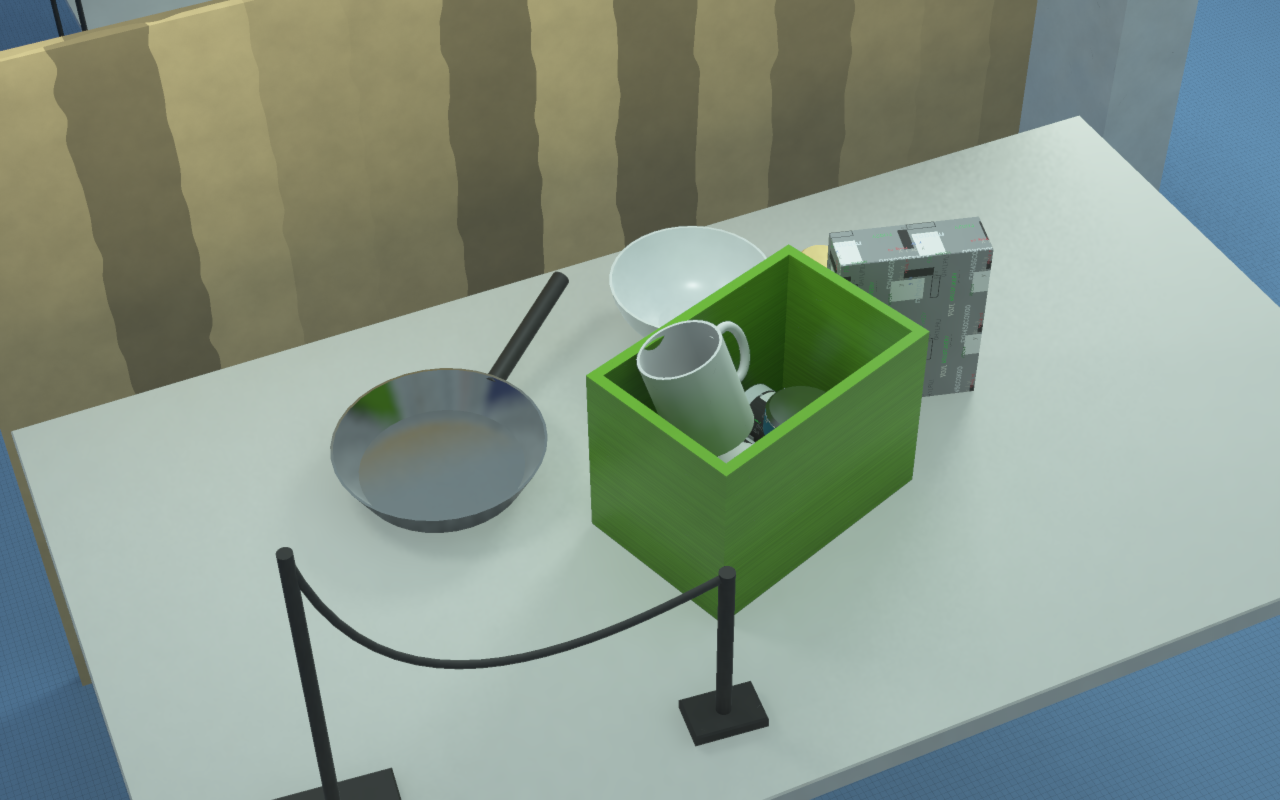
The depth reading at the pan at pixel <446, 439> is 2.30 m.
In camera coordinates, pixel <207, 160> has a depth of 2.38 m.
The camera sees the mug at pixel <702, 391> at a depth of 2.05 m.
